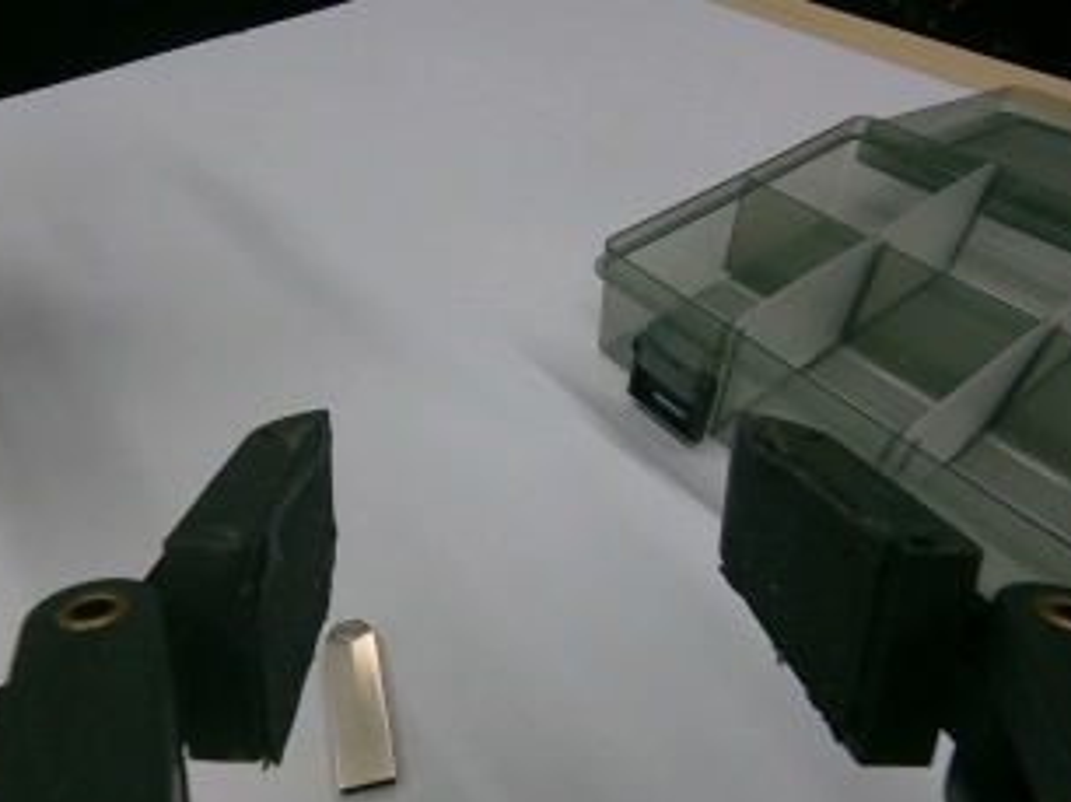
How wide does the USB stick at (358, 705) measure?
1.4 centimeters.
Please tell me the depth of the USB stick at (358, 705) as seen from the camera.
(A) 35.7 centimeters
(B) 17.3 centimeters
B
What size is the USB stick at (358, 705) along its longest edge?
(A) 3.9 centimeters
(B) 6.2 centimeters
A
